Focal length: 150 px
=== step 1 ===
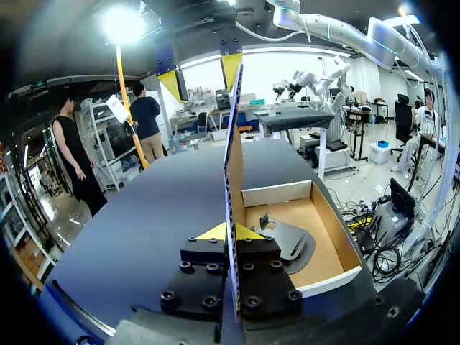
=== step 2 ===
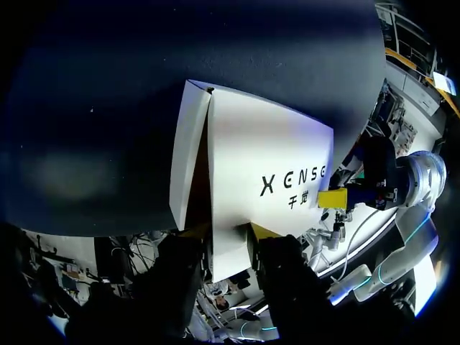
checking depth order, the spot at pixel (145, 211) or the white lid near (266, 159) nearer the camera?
The white lid near (266, 159).

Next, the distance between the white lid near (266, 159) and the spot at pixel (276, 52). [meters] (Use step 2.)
0.10 metres.

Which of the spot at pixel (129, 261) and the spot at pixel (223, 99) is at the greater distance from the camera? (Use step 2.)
The spot at pixel (129, 261).

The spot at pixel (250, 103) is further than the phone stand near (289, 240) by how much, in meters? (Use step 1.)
4.11 metres.

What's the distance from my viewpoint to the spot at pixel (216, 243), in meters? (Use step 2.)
0.10 metres.

